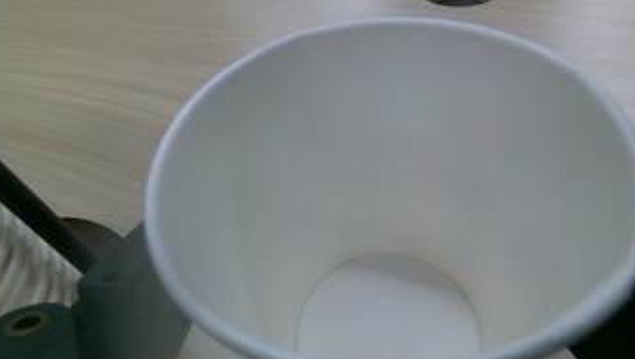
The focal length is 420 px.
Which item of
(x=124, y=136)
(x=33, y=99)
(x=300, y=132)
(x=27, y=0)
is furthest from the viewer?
(x=27, y=0)

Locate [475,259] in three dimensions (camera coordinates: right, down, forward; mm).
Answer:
(39, 20, 101)

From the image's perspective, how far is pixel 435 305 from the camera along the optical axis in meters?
0.11

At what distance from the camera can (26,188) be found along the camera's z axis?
9.9 centimetres

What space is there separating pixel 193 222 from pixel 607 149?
66 mm

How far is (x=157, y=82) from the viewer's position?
0.24 meters

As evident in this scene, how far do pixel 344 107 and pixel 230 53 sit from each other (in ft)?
0.58

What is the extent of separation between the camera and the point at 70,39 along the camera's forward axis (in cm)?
29.5

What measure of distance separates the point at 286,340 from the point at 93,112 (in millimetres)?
184

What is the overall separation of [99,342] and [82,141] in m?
0.18

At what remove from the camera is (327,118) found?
93 millimetres

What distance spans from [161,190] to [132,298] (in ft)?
0.06

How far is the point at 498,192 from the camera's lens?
0.291ft

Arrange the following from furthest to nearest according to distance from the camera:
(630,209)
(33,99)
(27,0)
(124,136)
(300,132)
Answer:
(27,0) → (33,99) → (124,136) → (300,132) → (630,209)

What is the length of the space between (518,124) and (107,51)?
272 mm

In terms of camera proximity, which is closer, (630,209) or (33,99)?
(630,209)

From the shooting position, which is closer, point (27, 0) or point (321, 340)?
point (321, 340)

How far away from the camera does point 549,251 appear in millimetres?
75

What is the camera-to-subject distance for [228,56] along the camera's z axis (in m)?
0.25

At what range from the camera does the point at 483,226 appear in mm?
95

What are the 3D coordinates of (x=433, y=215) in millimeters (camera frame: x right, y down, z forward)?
(30, 9, 109)

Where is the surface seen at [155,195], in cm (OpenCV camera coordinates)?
(-2.4, 0.2, 6.3)
